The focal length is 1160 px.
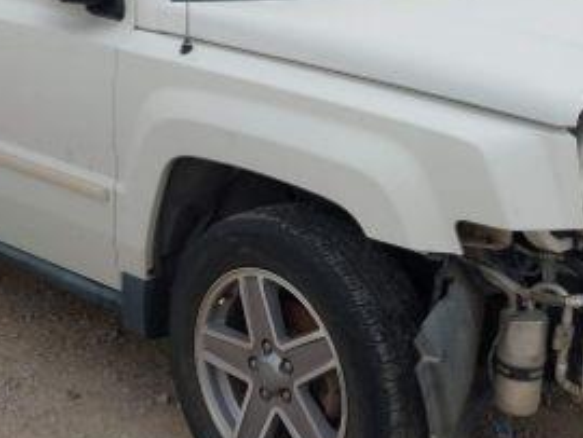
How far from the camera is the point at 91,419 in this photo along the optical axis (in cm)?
382

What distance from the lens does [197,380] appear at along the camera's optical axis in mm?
3428

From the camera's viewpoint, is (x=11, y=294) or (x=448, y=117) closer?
(x=448, y=117)

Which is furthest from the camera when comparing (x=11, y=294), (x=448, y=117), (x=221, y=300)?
(x=11, y=294)

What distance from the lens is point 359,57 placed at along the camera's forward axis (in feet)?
9.49

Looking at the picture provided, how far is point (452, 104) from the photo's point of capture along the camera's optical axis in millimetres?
2748

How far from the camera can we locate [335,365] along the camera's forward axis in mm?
3023

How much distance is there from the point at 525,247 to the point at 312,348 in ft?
2.11

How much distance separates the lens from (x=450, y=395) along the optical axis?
2827 mm

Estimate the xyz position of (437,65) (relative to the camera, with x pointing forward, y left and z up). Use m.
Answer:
(2.77, -0.35, 0.37)

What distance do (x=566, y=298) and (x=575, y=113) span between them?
1.49ft

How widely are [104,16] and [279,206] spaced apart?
31.8 inches

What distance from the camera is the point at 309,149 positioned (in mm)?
2887

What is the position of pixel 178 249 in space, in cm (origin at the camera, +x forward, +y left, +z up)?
(352, 34, -9)

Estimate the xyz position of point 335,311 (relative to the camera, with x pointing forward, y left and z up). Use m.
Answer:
(2.92, -0.11, -0.23)

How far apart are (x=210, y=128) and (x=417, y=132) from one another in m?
0.67

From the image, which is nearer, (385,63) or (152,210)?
(385,63)

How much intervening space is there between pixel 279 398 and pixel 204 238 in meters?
0.49

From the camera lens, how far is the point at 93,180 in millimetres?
3546

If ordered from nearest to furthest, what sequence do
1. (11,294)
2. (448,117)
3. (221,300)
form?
(448,117), (221,300), (11,294)

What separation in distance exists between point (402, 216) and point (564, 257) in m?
0.43

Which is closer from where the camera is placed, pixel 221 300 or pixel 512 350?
pixel 512 350

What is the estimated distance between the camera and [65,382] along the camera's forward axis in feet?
13.3
